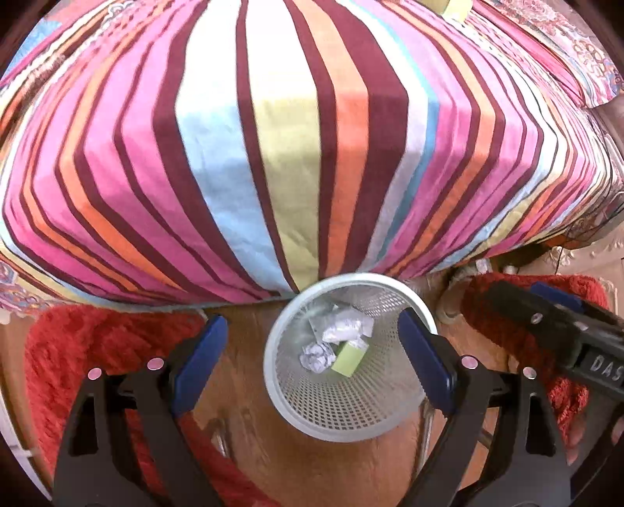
(1) What's the depth to the yellow-green box near (347, 361)? In inches, please. Number only.
Solution: 17.7
(2) Estimate the true distance between the yellow-green box near (347, 361) and the spot at pixel (465, 157). In inches, please. Number only.
Solution: 17.0
(3) Work out how far the spot at pixel (335, 213) is from the camera's viewpoint. In inches, please. Number only.
Solution: 6.5
